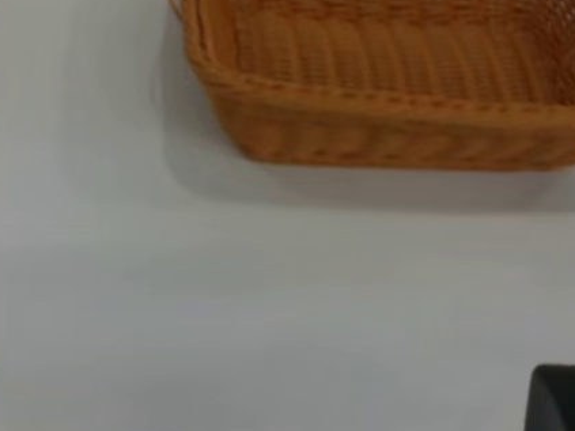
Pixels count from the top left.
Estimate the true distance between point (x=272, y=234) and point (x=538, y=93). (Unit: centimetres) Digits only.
21.8

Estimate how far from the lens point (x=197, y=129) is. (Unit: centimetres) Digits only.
52.4

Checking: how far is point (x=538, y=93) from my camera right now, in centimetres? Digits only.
57.1

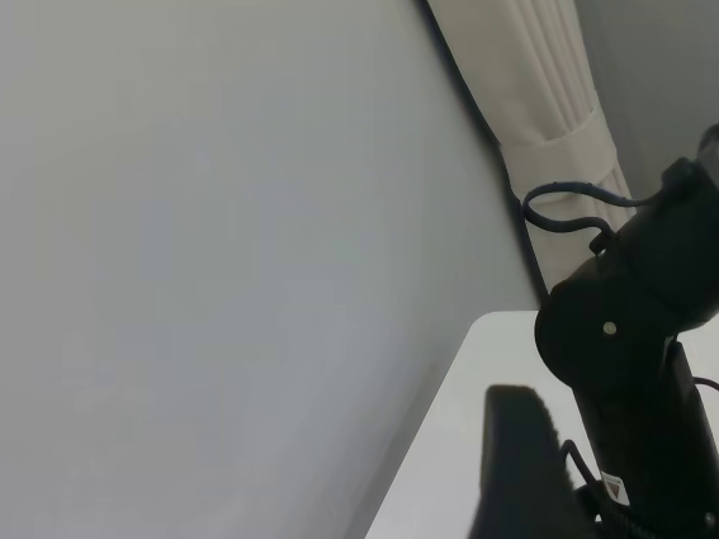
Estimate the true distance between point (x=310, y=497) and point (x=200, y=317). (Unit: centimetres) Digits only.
23.7

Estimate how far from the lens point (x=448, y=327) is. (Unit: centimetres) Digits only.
99.5

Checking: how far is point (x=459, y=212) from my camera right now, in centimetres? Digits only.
102.3

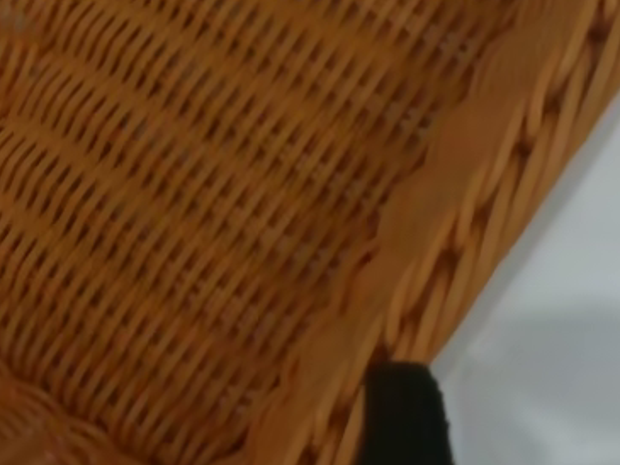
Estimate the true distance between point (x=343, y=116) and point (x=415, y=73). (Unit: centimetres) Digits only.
2.3

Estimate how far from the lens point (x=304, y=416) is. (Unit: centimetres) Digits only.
20.6

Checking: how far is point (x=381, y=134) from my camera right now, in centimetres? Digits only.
28.8

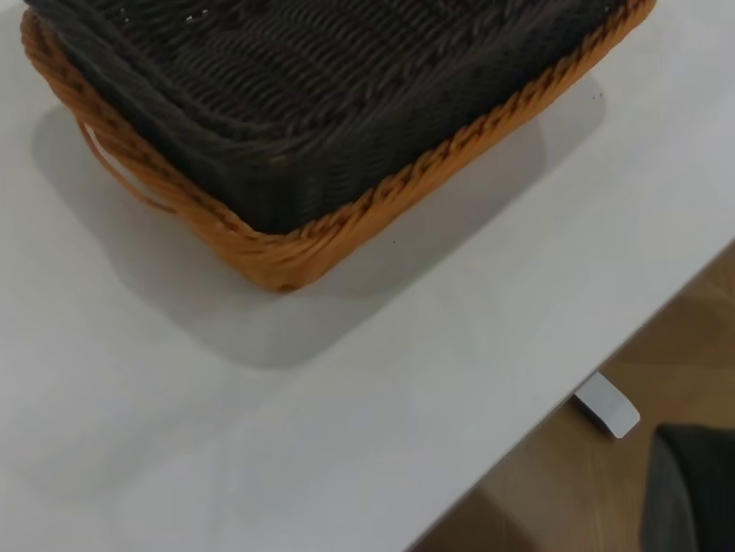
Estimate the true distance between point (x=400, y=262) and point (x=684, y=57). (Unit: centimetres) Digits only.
27.7

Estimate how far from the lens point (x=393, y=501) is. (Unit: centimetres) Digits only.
42.6

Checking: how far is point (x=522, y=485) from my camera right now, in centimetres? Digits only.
143.8

